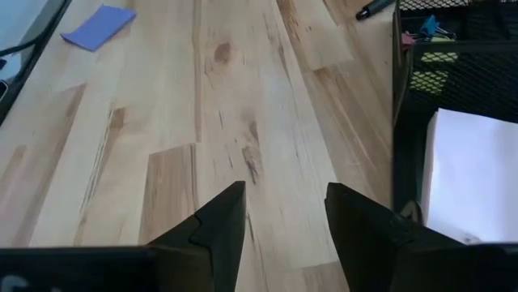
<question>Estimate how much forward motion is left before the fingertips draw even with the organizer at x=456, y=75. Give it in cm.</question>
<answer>4.5</answer>
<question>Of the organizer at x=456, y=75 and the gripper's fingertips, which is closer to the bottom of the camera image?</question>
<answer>the gripper's fingertips</answer>
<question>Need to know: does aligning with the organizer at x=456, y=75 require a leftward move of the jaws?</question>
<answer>no</answer>
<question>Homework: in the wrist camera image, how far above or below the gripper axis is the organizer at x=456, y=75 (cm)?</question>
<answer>up by 4.2</answer>
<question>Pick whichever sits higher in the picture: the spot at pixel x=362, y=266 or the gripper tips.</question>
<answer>the gripper tips</answer>
